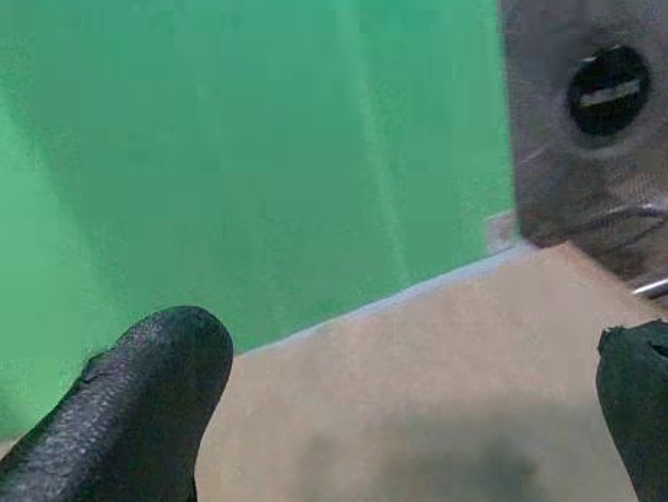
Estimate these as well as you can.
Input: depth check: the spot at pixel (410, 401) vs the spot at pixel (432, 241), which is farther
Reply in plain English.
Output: The spot at pixel (432, 241) is the more distant one.
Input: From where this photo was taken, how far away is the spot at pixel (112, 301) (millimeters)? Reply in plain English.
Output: Estimated at 360 mm.
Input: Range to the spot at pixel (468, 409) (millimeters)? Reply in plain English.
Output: I'd estimate 304 mm.
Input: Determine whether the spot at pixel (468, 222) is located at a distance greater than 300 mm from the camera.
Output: yes
